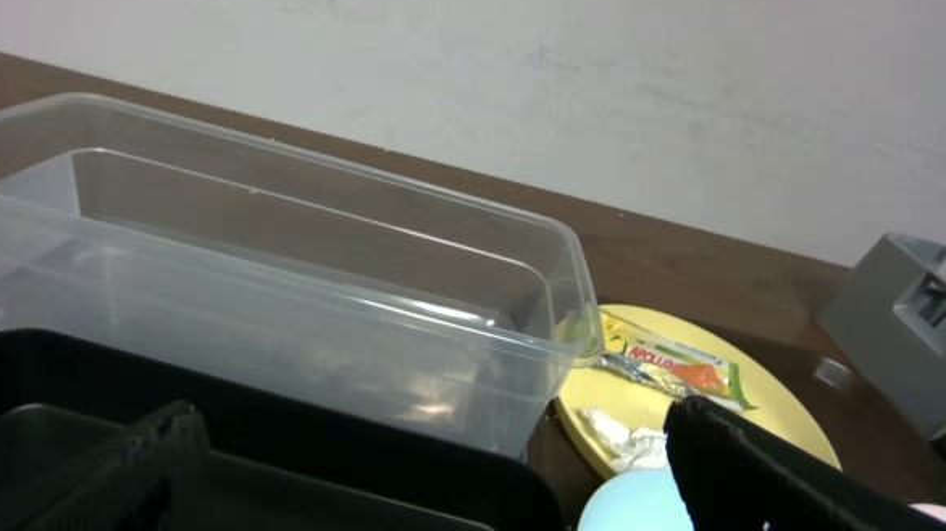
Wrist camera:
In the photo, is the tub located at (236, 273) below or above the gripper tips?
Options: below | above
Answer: above
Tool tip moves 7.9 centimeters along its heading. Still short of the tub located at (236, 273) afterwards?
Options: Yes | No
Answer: Yes
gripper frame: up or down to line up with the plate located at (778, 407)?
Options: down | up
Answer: down
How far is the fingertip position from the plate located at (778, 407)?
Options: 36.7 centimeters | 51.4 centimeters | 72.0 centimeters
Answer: 36.7 centimeters
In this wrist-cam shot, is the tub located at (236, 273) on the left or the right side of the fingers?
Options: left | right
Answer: left
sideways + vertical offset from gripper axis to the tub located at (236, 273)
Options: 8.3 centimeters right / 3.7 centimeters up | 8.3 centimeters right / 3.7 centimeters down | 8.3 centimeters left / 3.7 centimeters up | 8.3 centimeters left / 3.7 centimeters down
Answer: 8.3 centimeters left / 3.7 centimeters down
